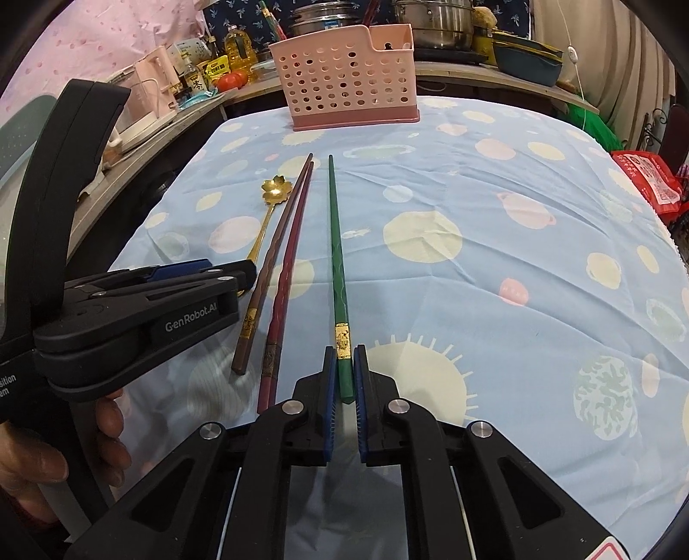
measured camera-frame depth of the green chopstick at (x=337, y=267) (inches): 6.5
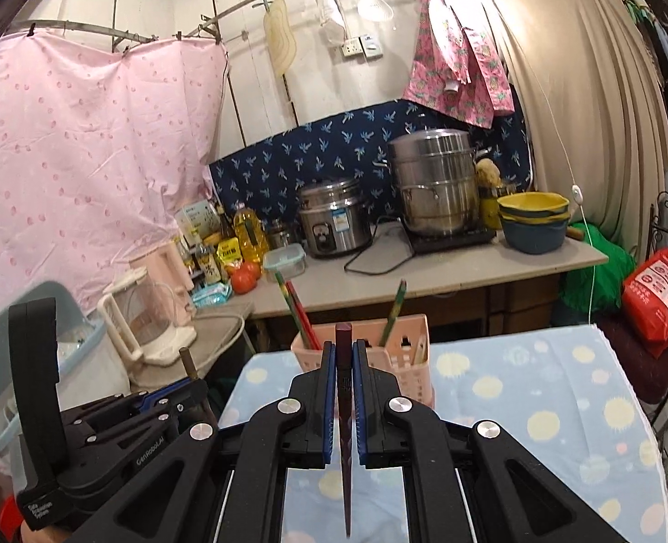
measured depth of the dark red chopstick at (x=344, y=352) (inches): 4.5
